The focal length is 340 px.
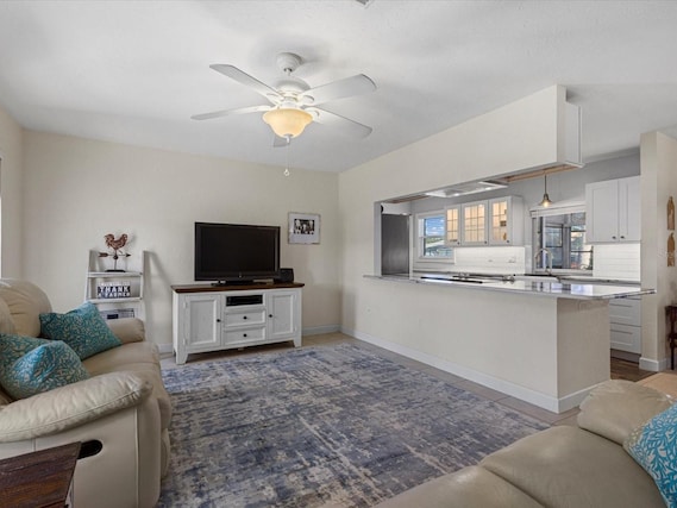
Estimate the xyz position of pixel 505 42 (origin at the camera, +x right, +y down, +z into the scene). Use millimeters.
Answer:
(975, -1246, 2059)

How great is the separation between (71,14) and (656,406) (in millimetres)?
3127

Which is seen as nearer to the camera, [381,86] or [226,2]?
[226,2]

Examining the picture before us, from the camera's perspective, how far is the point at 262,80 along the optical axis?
247 cm

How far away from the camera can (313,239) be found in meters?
5.14

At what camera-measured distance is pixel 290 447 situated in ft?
6.82

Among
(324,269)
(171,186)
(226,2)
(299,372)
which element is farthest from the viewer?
(324,269)

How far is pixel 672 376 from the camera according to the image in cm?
356

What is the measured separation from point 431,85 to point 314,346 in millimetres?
3217

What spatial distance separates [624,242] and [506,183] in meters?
2.15

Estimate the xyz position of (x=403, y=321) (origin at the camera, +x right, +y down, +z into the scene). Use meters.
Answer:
(0.77, 0.81, 4.13)

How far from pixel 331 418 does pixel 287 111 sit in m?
2.17

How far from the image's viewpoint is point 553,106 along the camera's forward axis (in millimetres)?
2569

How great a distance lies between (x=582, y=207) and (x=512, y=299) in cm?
279

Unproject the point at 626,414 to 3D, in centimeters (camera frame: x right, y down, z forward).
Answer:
(99, 56, 123)

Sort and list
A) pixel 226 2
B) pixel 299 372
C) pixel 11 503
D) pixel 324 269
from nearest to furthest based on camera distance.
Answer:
pixel 11 503
pixel 226 2
pixel 299 372
pixel 324 269

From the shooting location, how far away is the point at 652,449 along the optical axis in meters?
1.03

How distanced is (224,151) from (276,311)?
6.86 feet

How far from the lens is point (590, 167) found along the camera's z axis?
15.7 feet

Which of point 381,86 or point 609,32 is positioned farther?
point 381,86

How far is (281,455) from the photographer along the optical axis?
201 centimetres

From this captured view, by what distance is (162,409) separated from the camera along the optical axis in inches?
66.4

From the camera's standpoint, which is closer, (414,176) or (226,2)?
(226,2)
